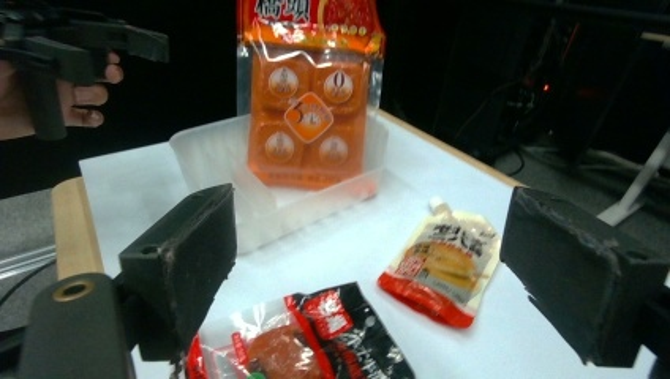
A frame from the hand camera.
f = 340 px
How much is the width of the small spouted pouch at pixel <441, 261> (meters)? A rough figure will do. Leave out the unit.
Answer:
0.09
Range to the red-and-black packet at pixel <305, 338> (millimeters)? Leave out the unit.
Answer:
272
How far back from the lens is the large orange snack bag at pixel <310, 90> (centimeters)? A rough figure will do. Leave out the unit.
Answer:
43
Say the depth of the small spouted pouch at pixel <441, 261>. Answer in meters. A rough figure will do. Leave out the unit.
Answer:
0.35
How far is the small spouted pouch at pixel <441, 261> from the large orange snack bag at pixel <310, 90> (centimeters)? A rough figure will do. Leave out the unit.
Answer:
25
